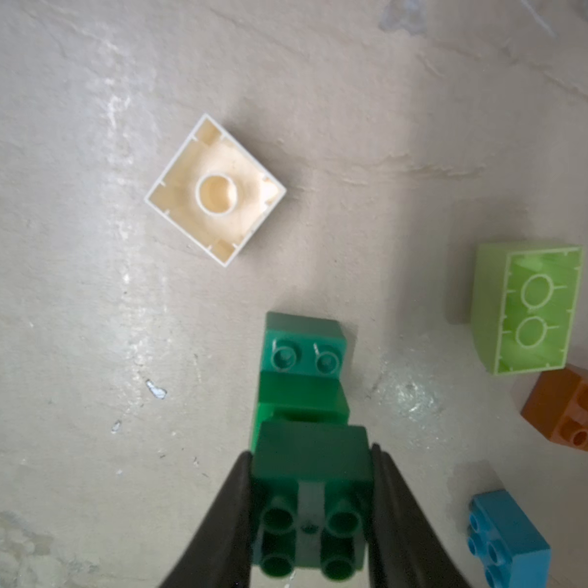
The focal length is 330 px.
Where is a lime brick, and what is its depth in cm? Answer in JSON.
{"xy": [527, 307], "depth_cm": 13.2}
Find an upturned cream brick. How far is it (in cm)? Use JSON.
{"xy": [215, 190], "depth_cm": 10.6}
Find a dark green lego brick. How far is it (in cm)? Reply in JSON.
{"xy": [312, 458], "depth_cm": 8.8}
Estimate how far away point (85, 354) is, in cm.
13.4
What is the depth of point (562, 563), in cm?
20.5
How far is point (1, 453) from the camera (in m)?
0.140
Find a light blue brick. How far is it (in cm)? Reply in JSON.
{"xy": [504, 542], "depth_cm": 15.6}
